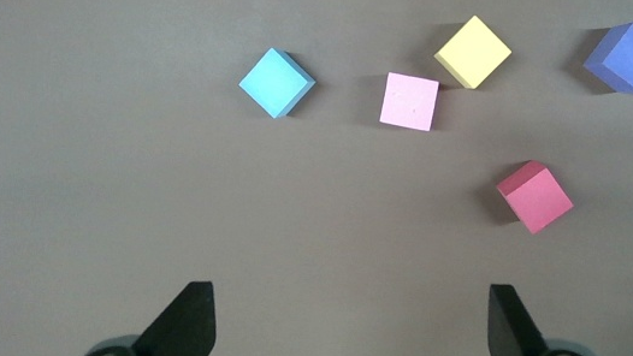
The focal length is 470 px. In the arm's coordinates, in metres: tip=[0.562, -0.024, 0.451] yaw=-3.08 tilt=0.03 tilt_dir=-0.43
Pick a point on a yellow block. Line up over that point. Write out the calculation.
Yellow block: pixel (474, 51)
Spot straight below the gripper: (383, 156)
Gap right in the picture ~ 0.110 m
Gap up in the picture ~ 0.129 m
Picture right, in the arm's axes = (cos(yaw), sin(yaw)) = (cos(-3.08), sin(-3.08)) = (-0.998, -0.062)
Picture up, in the arm's axes = (-sin(yaw), cos(yaw)) = (0.062, -0.998)
Move = gap right * picture right + gap up * picture up = 0.110 * (-0.998, -0.062) + 0.129 * (0.062, -0.998) = (-0.102, -0.136) m
Target = tip + move = (0.562, -0.024) + (-0.102, -0.136) = (0.460, -0.160) m
Distance to move = sqrt((-0.102)**2 + (-0.136)**2) = 0.170 m
Lined up already (within 0.02 m)? 0.170 >= 0.02, so no
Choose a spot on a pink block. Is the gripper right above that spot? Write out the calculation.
Pink block: pixel (409, 96)
Spot straight below the gripper: (383, 156)
Gap right in the picture ~ 0.034 m
Gap up in the picture ~ 0.078 m
Picture right, in the arm's axes = (cos(yaw), sin(yaw)) = (cos(-3.08), sin(-3.08)) = (-0.998, -0.062)
Picture up, in the arm's axes = (-sin(yaw), cos(yaw)) = (0.062, -0.998)
Move = gap right * picture right + gap up * picture up = 0.034 * (-0.998, -0.062) + 0.078 * (0.062, -0.998) = (-0.029, -0.080) m
Target = tip + move = (0.562, -0.024) + (-0.029, -0.080) = (0.533, -0.104) m
Distance to move = sqrt((-0.029)**2 + (-0.080)**2) = 0.085 m
Lined up (within 0.02 m)? 0.085 >= 0.02, so no
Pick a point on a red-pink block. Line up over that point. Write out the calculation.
Red-pink block: pixel (533, 193)
Spot straight below the gripper: (383, 156)
Gap right in the picture ~ 0.181 m
Gap up in the picture ~ -0.040 m
Picture right, in the arm's axes = (cos(yaw), sin(yaw)) = (cos(-3.08), sin(-3.08)) = (-0.998, -0.062)
Picture up, in the arm's axes = (-sin(yaw), cos(yaw)) = (0.062, -0.998)
Move = gap right * picture right + gap up * picture up = 0.181 * (-0.998, -0.062) + (-0.040) * (0.062, -0.998) = (-0.183, 0.029) m
Target = tip + move = (0.562, -0.024) + (-0.183, 0.029) = (0.379, 0.005) m
Distance to move = sqrt((-0.183)**2 + 0.029**2) = 0.185 m
Lined up already (within 0.02 m)? 0.185 >= 0.02, so no
